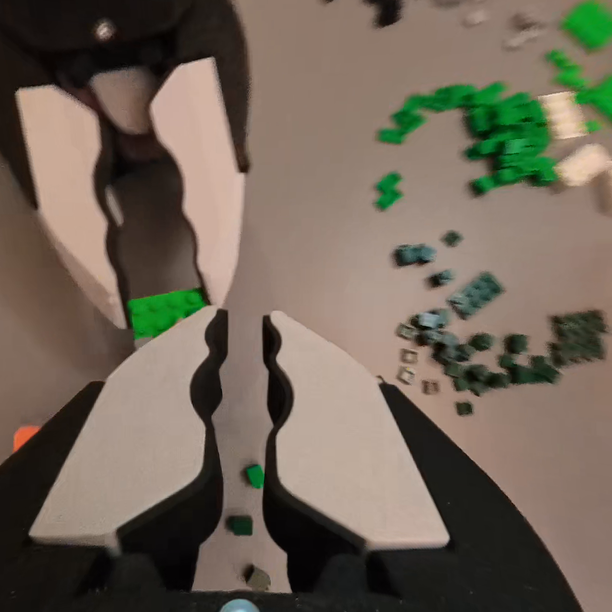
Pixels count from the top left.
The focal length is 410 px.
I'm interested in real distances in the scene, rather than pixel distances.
Tell me how far it is between pixel (539, 10) and pixel (549, 52). Roughly is fine.
Answer: ~4 centimetres.
Estimate, in the real 3D scene, the distance from pixel (404, 315) to pixel (373, 29). Roughly is fine.
Answer: ~20 centimetres.
Is it pixel (189, 82) or pixel (549, 52) that's farther from the camera?
Answer: Pixel (549, 52).
Please tell me the depth of pixel (539, 10) as seen from the camera. Roughly is fine.
Answer: ~34 centimetres.
Can you tell how far pixel (404, 315) is from the camera? Roughly is fine.
Answer: ~25 centimetres.
